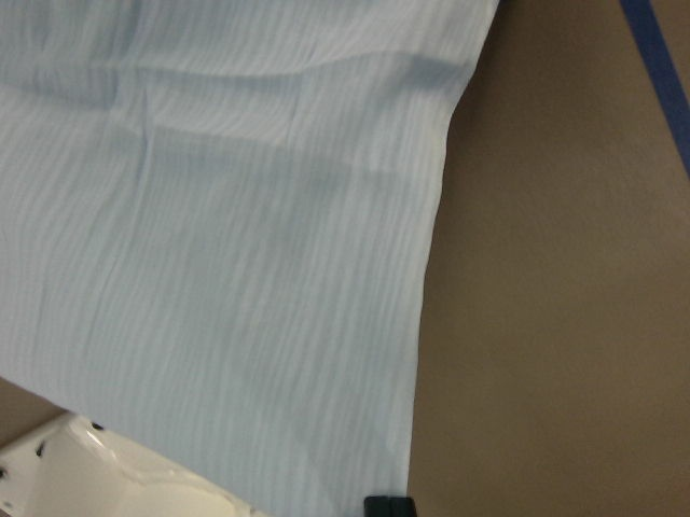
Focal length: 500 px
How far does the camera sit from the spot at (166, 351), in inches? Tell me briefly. Along the camera's viewing axis, the spot at (166, 351) is 9.8 inches out.
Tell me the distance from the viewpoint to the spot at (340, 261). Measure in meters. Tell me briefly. Looking through the camera, the spot at (340, 261) is about 0.220 meters away.
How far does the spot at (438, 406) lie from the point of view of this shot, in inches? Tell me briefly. In this image, the depth of the spot at (438, 406) is roughly 12.2 inches.
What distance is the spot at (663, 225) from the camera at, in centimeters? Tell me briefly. Looking through the camera, the spot at (663, 225) is about 23.4 centimeters away.
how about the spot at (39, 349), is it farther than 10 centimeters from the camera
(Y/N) Y
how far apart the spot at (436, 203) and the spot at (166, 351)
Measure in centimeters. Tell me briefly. The estimated distance from the spot at (166, 351) to the spot at (436, 203) is 15.0 centimeters.
